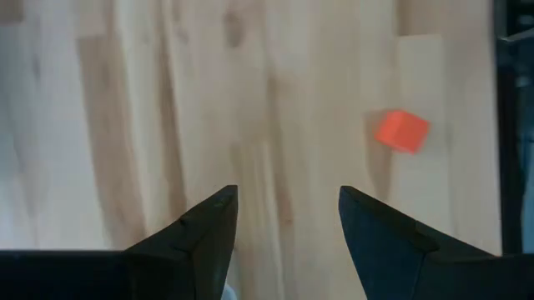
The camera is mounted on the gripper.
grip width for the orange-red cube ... 0.041 metres
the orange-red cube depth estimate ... 0.242 metres
